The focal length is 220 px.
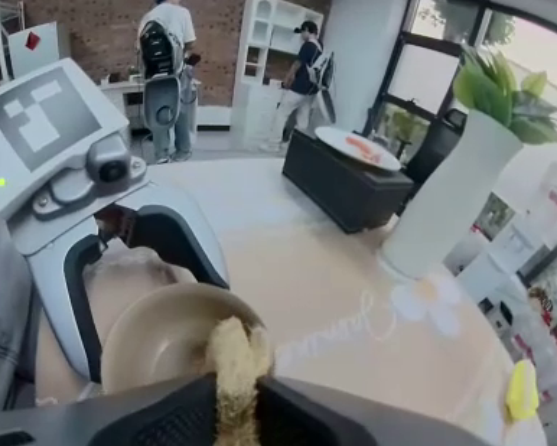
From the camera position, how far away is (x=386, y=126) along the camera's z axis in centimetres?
282.2

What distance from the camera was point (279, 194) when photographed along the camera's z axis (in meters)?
0.40

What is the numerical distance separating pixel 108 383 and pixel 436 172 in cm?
42.1

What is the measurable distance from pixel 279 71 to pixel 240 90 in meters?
0.71

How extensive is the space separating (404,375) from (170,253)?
276mm

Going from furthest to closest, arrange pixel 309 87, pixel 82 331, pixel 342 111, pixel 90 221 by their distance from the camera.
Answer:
pixel 342 111 > pixel 309 87 > pixel 90 221 > pixel 82 331

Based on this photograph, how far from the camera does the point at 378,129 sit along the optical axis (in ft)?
9.60

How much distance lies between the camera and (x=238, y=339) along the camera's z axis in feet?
0.35

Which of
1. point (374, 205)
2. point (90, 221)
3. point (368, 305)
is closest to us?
point (90, 221)

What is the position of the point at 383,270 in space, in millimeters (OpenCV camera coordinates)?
(158, 66, 310)

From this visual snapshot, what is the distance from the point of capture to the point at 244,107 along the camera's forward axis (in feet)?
8.77

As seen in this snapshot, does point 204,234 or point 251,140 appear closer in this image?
point 204,234

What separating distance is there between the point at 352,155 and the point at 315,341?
0.878 ft

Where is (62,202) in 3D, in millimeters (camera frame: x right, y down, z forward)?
(-129, -19, 96)

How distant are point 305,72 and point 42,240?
3097 mm

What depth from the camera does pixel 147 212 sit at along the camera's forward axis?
0.14 metres

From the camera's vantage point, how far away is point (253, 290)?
22.7 cm

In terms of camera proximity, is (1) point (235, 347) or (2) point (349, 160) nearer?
(1) point (235, 347)

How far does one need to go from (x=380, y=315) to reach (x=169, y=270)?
258mm

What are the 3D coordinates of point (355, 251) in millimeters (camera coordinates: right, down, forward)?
(118, 41, 326)

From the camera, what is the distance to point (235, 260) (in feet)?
0.84

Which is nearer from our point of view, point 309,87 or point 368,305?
point 368,305

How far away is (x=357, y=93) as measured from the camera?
2839mm
